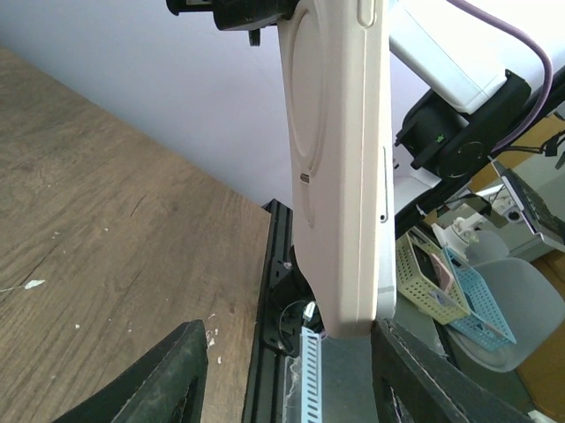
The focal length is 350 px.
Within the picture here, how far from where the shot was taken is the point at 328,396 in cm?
54.0

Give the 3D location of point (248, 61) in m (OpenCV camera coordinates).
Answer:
(-0.076, -0.308, 0.692)

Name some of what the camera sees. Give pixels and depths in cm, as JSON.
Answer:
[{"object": "phone case", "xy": [340, 168], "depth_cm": 8.7}]

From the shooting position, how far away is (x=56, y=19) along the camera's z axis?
662mm

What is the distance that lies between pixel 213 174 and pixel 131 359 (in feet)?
1.664

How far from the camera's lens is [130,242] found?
20.10 inches

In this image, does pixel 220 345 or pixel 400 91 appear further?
pixel 400 91

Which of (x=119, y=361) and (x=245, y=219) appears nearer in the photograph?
(x=119, y=361)

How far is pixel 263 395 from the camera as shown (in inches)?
18.52

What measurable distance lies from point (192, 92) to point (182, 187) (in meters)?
0.210

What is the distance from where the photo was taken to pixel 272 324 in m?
0.561

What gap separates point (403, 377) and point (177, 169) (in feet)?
2.276

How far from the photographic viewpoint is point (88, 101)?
678mm

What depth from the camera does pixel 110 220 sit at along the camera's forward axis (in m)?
0.516

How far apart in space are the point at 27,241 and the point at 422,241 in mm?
1063

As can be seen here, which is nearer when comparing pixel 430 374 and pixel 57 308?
pixel 430 374

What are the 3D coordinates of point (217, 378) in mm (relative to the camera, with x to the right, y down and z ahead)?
(-90, 215, 449)

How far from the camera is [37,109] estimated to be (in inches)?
22.76
